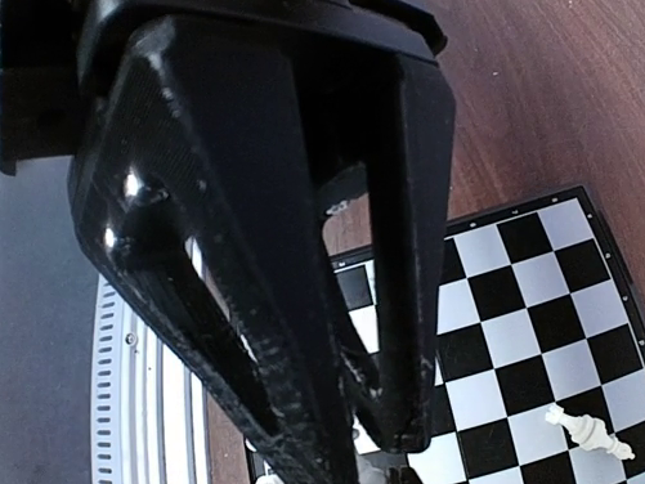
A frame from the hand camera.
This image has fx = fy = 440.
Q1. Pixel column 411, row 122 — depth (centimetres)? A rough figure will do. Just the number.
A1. 8

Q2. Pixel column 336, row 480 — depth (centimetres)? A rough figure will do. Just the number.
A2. 7

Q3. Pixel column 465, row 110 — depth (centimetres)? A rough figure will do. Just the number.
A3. 35

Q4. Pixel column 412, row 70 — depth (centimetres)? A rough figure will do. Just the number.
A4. 8

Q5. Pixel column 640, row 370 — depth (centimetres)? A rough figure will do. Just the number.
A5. 21

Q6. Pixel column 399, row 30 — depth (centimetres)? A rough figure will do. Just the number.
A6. 8

